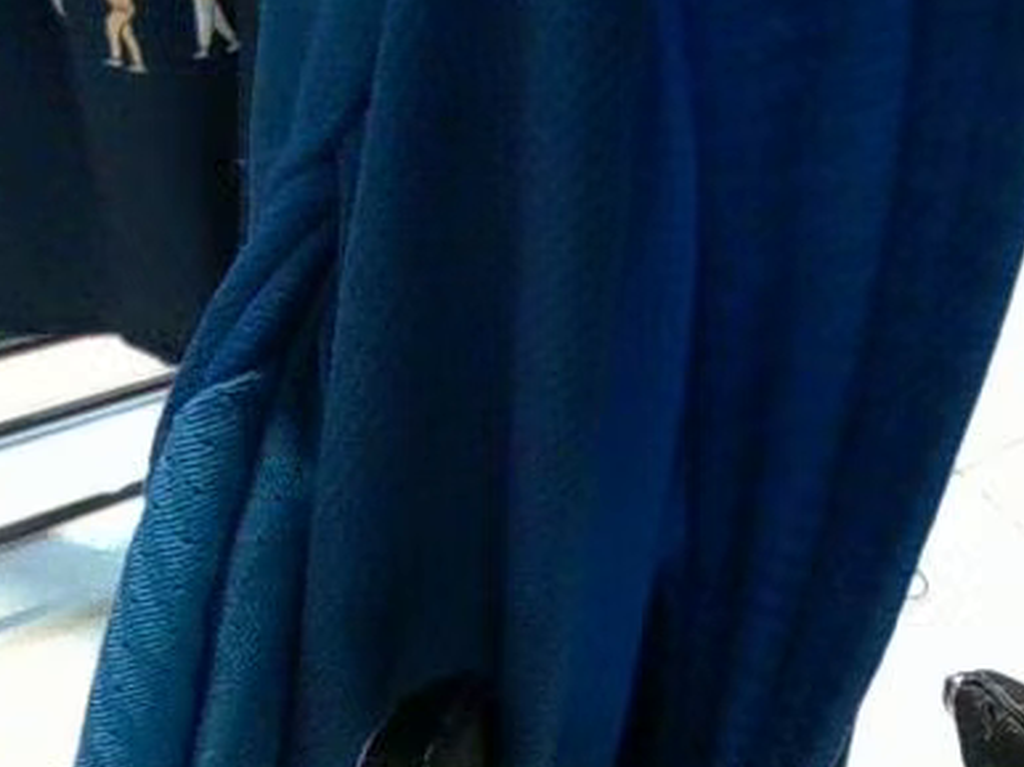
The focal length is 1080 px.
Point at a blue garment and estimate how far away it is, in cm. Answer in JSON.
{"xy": [592, 351], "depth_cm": 8.7}
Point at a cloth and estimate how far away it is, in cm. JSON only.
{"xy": [72, 72], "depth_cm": 56.7}
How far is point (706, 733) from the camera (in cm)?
10.6
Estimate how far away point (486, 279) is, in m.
0.090
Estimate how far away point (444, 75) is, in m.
0.083
